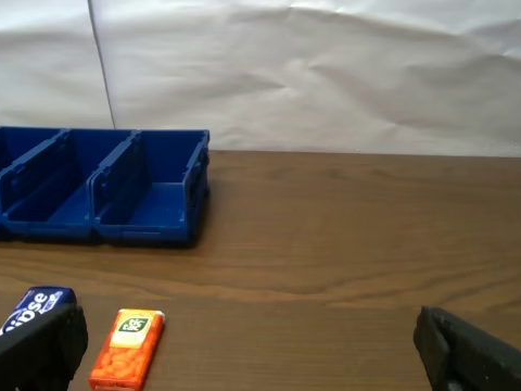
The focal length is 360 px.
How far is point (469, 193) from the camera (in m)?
0.49
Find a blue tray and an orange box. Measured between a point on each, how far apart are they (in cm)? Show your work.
Blue tray: at (33, 183), depth ≈ 40.6 cm
Orange box: at (124, 358), depth ≈ 25.4 cm
Gap across the image ≈ 20.9 cm
Depth gap = 40.6 - 25.4 = 15.2 cm
Distance = √(gap across the image² + depth gap²) = √(20.9² + 15.2²) = 25.8 cm
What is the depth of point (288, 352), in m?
0.28
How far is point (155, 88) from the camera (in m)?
0.57
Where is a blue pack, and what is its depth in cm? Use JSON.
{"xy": [45, 298], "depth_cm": 29.4}
